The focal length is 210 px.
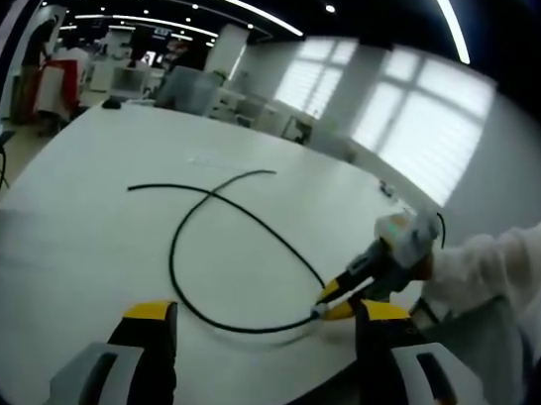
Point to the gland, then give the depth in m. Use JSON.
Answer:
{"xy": [318, 311], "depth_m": 0.266}

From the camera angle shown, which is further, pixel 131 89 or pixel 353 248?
pixel 131 89

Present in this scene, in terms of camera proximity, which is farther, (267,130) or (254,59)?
(254,59)

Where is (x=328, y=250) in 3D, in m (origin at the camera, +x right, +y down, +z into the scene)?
(0.135, 0.110, 0.467)

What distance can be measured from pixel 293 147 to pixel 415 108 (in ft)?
6.102

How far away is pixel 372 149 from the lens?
238.7cm

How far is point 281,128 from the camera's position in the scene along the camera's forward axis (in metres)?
3.396

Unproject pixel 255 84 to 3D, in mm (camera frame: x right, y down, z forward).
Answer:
(-370, -2981, 4695)

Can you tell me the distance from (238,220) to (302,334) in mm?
251

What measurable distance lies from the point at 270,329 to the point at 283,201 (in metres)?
0.379

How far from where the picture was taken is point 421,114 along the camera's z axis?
1810 mm

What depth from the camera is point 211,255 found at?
0.313 metres

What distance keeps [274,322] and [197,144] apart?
612 millimetres

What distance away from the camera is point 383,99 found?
219.6 cm

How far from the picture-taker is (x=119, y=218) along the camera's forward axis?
278 mm

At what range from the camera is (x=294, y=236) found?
1.509ft

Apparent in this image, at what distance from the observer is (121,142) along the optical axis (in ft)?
1.538

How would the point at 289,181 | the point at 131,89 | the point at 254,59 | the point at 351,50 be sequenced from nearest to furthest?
the point at 289,181 → the point at 131,89 → the point at 351,50 → the point at 254,59
